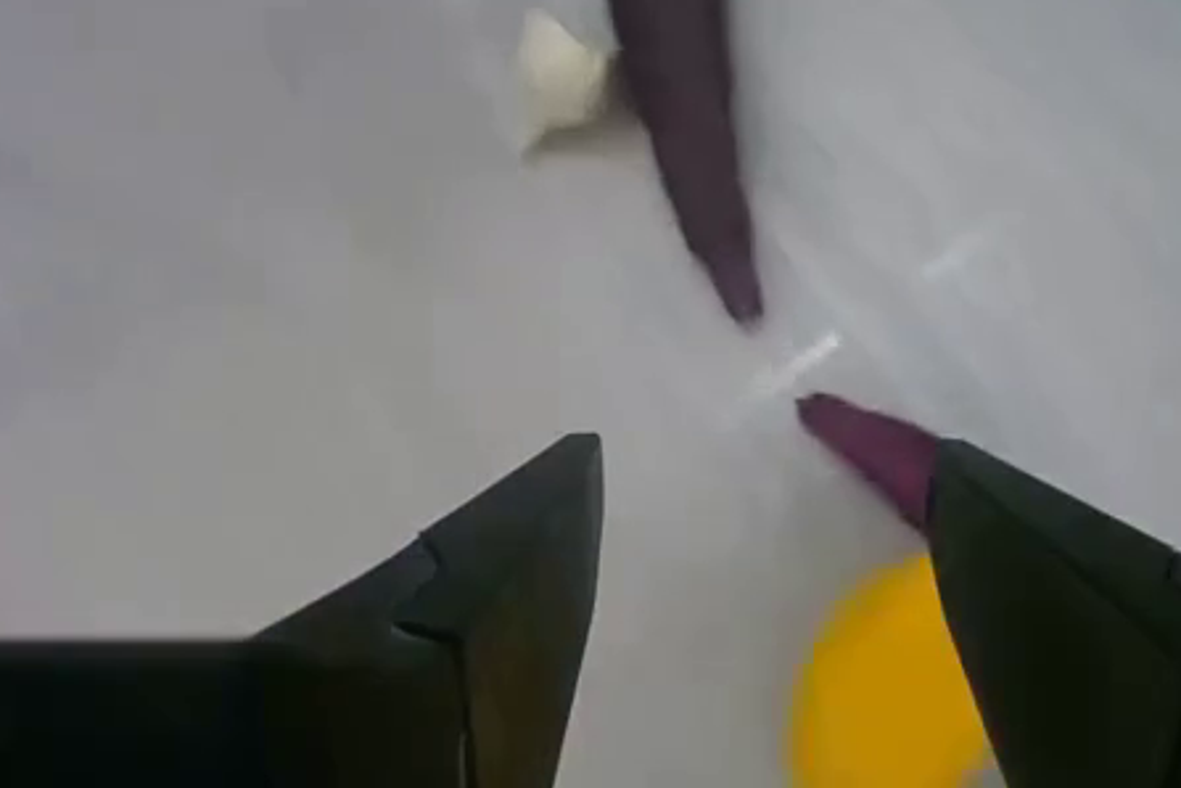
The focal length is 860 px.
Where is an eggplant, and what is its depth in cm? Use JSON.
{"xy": [675, 78], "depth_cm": 24.6}
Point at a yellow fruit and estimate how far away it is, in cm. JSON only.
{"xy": [883, 686], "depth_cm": 18.8}
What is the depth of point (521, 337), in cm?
26.3
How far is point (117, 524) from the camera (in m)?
0.27
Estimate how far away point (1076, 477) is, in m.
0.23
